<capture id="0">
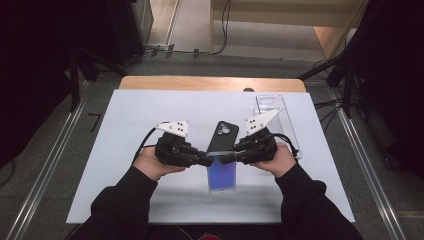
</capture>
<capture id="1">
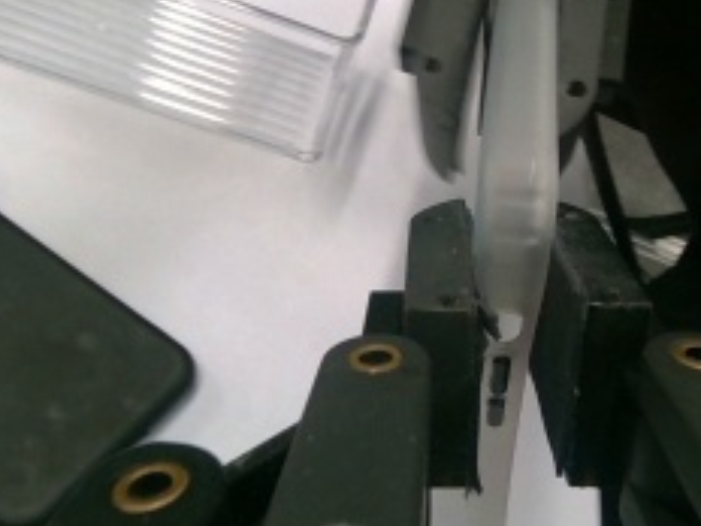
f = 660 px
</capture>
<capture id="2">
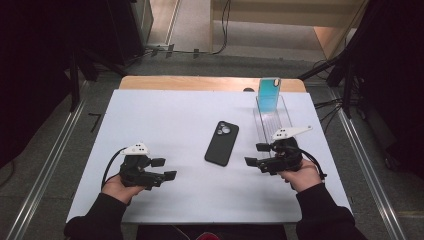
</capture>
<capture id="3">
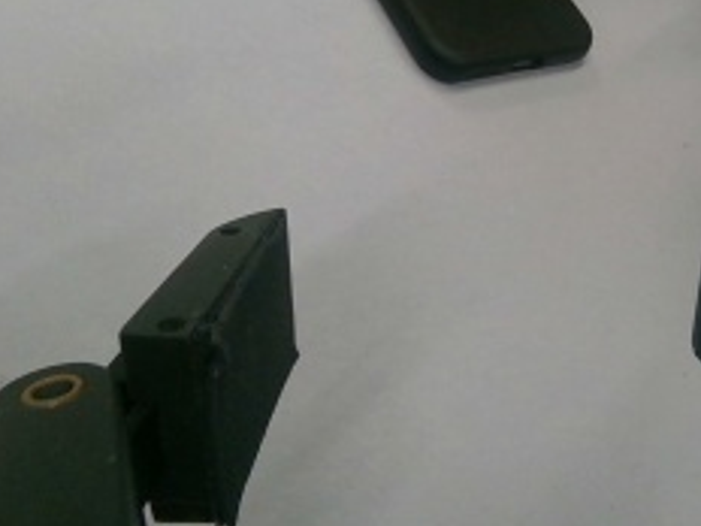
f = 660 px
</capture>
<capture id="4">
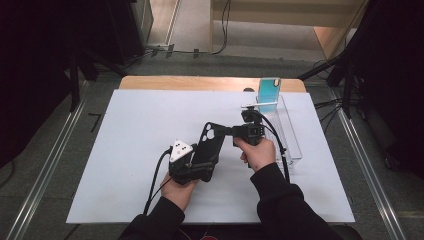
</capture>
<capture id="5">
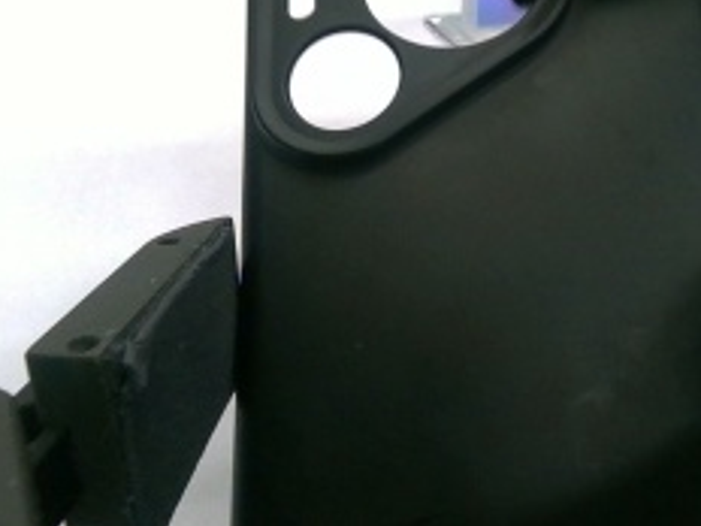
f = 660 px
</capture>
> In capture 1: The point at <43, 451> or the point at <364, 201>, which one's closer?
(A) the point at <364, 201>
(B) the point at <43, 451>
B
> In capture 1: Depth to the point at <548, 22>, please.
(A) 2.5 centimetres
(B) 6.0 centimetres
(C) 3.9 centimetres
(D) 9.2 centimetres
D
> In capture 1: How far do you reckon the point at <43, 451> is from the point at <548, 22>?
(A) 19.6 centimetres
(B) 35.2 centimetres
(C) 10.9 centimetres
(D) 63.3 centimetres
A
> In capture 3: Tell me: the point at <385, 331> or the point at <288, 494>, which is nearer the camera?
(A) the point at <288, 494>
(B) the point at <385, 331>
A
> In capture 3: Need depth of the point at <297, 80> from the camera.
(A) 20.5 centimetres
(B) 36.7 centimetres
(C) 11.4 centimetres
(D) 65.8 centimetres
A
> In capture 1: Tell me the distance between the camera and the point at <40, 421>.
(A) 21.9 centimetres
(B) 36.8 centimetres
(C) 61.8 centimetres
A
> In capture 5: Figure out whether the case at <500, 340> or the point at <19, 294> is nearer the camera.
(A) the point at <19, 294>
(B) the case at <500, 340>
B
